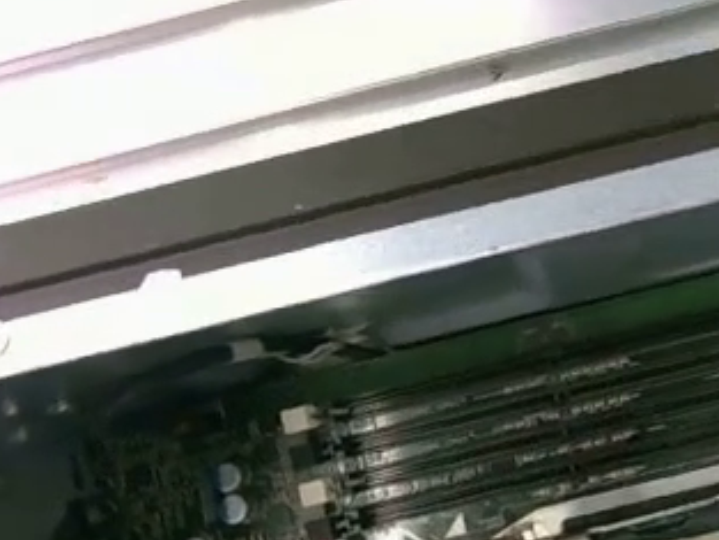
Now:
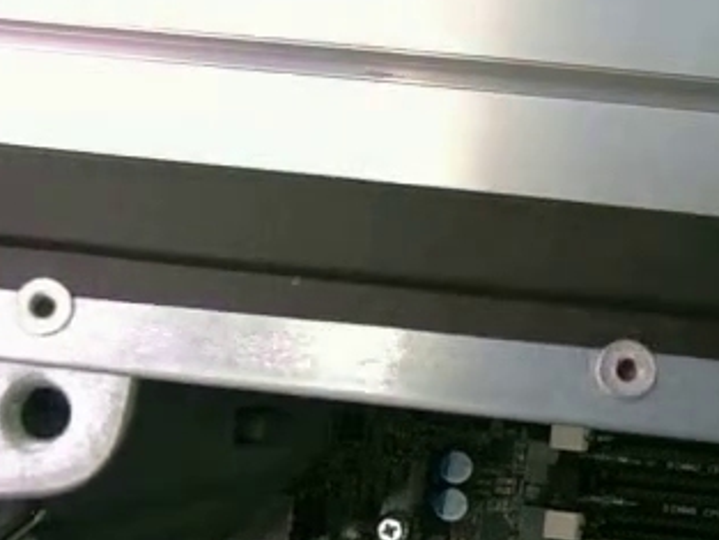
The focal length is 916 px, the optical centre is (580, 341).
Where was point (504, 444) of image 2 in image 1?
[266, 446]
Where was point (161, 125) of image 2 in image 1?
out of view
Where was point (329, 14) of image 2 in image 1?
[28, 147]
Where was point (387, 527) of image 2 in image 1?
out of view
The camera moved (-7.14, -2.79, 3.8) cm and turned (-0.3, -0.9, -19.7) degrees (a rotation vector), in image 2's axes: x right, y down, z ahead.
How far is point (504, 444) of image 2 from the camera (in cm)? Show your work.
In image 1: (266, 446)
Lens distortion: small
Corrected for the turn = (266, 446) rotated by (0.3, 0.9, 19.7) degrees = (266, 332)
Shift in x = 266 - 504 = -238 px
Pixels from centre = 266 - 580 = -314 px
Depth = (focal length × move right - pixels from centre × move ahead) / shift = (916 × (-7.14) - (-314) × 3.8) / (-238) = (-6540.24 - (-1193.2)) / (-238) = -5347.04 / (-238) = 22.5 cm
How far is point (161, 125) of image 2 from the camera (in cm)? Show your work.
In image 1: out of view, so can't triangulate
Depth by eye ≈ 25.6 cm
